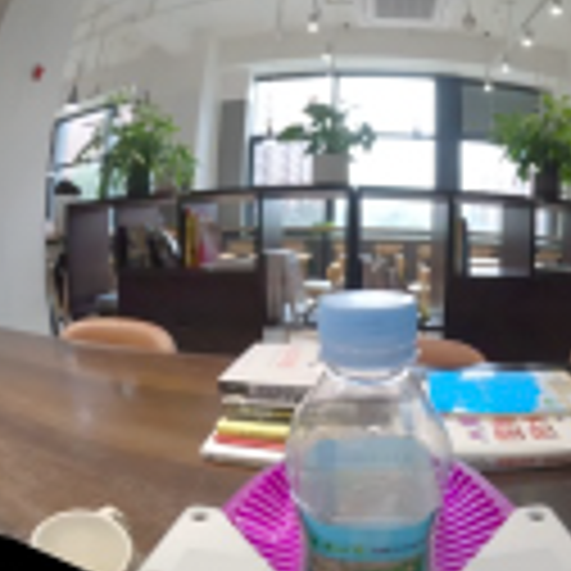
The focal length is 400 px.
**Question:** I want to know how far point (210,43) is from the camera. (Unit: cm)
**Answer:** I'd say 538.5cm.

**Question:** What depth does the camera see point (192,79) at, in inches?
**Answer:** I'd estimate 215.6in.

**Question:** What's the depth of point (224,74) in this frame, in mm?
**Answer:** 5994mm or so.

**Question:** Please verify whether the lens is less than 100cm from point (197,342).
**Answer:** No

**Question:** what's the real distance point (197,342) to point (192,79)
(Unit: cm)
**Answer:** Best guess: 518.5cm.

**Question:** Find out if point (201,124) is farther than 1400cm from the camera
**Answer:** No

